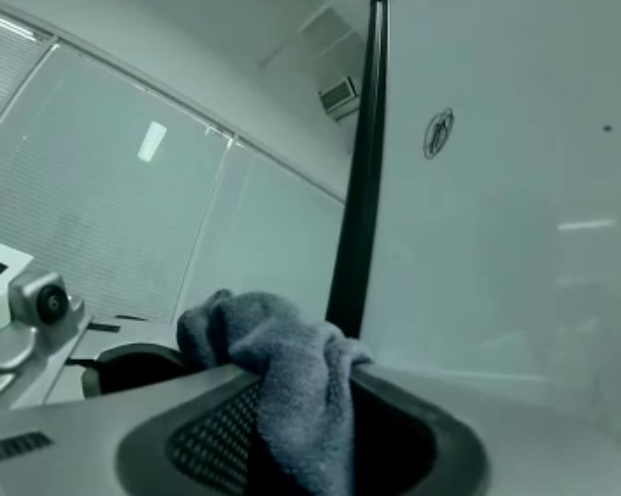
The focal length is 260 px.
**Question:** Is the spot at pixel (318, 265) or the spot at pixel (186, 244) the nearer one?
**Answer:** the spot at pixel (186, 244)

**Question:** Okay, how far behind the spot at pixel (202, 249) does the spot at pixel (256, 233) sit?
**Answer:** 0.7 feet

**Question:** How distant is the spot at pixel (228, 55) from the spot at pixel (186, 244)?
**Answer:** 4.0 feet

**Question:** Please report the distance between the lens and the spot at pixel (269, 42).
**Answer:** 5.1 feet

**Question:** I want to know how far the spot at pixel (256, 233) is from the spot at pixel (304, 170).
**Answer:** 1.9 feet

**Question:** what depth is the spot at pixel (304, 170) at
**Answer:** 5.9 feet

**Question:** distance from the spot at pixel (269, 42) to the spot at pixel (202, 249)?
**Answer:** 5.0 feet

